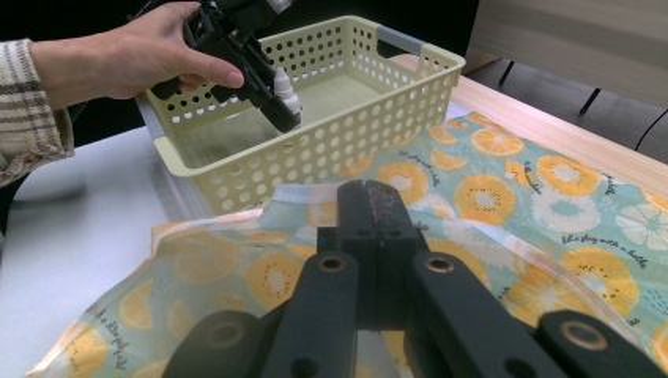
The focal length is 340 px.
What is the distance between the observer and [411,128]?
350 millimetres

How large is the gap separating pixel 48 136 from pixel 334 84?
13.27 inches

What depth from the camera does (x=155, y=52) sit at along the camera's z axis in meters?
0.28

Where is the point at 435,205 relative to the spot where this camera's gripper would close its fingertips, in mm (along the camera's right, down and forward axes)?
(81, 9, 190)

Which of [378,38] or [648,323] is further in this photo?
[378,38]

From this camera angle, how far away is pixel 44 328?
254 mm

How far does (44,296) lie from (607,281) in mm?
424

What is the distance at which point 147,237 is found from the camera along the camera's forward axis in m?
0.31

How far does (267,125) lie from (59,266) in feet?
0.83

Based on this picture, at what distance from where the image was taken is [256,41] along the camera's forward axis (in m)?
0.36

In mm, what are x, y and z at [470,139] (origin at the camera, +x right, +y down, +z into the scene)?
(134, -48, 336)

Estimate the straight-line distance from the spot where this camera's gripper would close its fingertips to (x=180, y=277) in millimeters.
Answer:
163

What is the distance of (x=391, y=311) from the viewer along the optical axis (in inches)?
3.26

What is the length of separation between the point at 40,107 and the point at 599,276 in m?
0.44

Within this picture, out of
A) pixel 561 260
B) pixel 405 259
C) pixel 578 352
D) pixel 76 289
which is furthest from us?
pixel 76 289

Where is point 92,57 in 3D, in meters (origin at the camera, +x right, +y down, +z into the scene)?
(-0.196, -0.106, 0.275)

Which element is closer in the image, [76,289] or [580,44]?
[76,289]

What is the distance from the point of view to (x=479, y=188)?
0.30 meters

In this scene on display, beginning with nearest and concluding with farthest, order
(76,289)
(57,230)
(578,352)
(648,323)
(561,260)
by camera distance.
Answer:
(578,352)
(648,323)
(561,260)
(76,289)
(57,230)

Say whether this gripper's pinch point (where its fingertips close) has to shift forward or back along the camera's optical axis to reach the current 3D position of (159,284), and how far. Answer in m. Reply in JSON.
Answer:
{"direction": "forward", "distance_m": 0.110}

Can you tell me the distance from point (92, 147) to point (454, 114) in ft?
1.50

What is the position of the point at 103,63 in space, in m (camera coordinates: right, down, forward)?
(-0.190, -0.103, 0.280)

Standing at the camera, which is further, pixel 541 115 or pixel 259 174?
pixel 541 115

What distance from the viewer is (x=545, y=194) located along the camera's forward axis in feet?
0.93

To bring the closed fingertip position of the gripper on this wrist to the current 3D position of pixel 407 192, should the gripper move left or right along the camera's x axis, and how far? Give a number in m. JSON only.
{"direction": "right", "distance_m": 0.059}

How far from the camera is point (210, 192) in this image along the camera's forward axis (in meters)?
0.26

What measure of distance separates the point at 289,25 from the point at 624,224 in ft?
3.12
